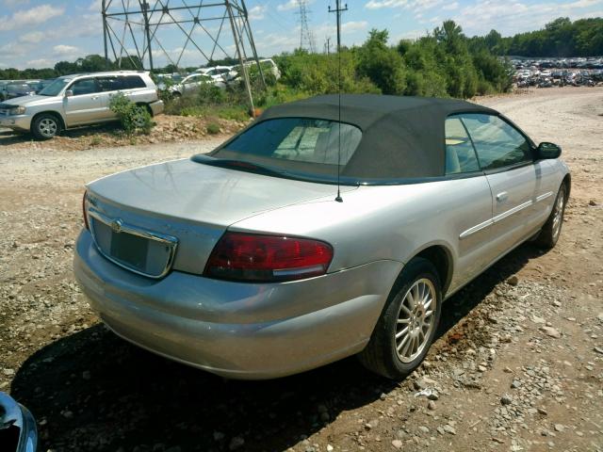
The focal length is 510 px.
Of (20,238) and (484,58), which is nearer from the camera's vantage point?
(20,238)

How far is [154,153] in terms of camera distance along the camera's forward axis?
1305cm

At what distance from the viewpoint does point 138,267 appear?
255cm

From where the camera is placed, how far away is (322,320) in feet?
7.80

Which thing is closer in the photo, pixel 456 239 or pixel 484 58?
pixel 456 239

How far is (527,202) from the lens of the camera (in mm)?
4180

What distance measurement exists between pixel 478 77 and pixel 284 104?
1603 inches

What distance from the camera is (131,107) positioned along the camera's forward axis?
598 inches

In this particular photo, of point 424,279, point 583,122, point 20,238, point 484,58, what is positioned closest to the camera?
point 424,279

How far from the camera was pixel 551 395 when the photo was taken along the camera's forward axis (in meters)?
2.90

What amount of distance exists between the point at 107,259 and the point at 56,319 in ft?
4.45

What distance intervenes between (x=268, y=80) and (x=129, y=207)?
23.1 m

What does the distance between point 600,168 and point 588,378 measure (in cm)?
775

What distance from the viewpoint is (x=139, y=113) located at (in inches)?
602

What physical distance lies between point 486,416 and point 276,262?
1459mm

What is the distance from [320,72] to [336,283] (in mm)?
23090

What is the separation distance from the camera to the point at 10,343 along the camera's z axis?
345 cm

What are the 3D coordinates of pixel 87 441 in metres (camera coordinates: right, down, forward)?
(-1.06, 1.06, 2.53)

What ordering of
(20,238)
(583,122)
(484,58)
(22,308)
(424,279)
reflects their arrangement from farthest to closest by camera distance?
(484,58) > (583,122) > (20,238) > (22,308) > (424,279)

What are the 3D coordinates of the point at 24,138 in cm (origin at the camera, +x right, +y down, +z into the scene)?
(-803, -252, 1488)

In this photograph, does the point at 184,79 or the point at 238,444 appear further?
the point at 184,79

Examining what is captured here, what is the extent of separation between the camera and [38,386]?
2.99 metres

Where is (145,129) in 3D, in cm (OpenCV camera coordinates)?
(-469, -291, 1548)
